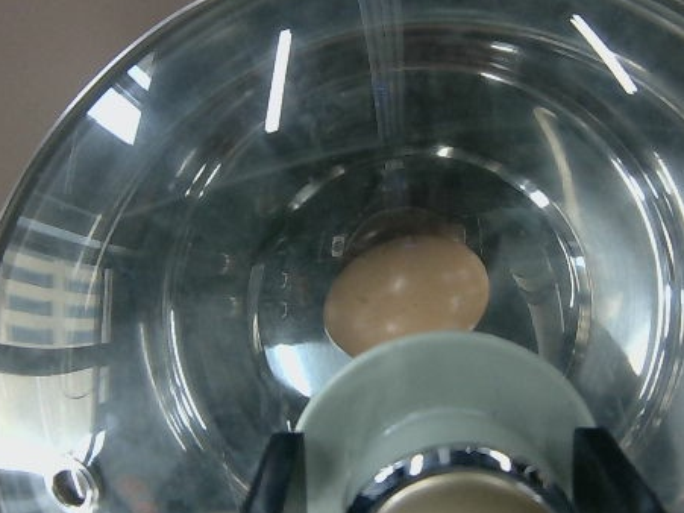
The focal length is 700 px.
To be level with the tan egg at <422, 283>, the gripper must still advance 0.088 meters.
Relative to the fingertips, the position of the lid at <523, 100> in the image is higher.
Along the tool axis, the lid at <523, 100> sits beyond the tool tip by 0.085 meters.
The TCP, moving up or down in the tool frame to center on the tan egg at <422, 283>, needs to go 0.024 meters up.
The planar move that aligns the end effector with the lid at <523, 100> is 0.035 meters to the right and 0.087 meters up.
